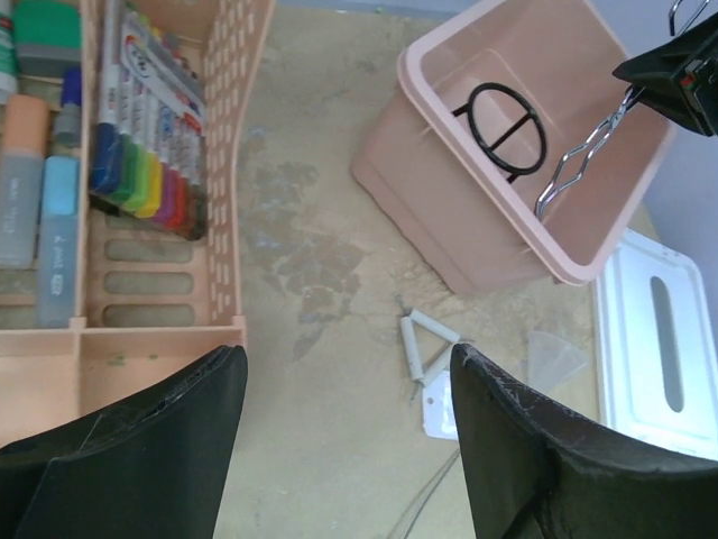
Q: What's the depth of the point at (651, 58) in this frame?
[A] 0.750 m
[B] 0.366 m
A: B
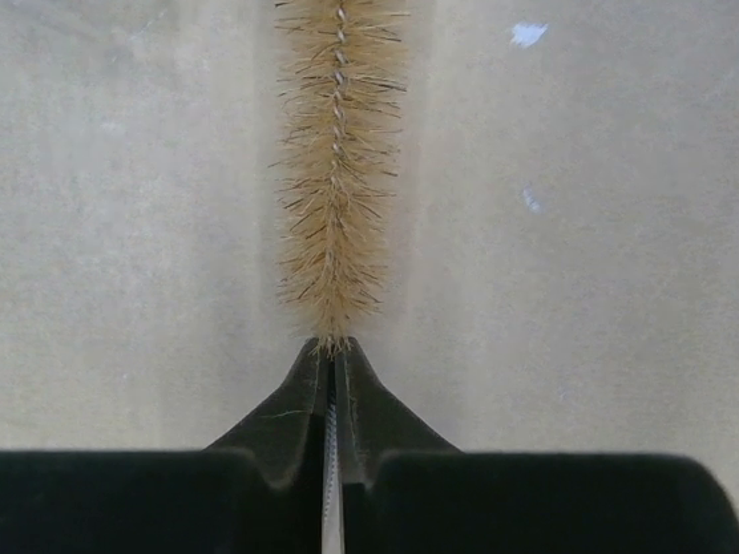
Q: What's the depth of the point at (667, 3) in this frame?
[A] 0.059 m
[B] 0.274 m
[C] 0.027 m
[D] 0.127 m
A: D
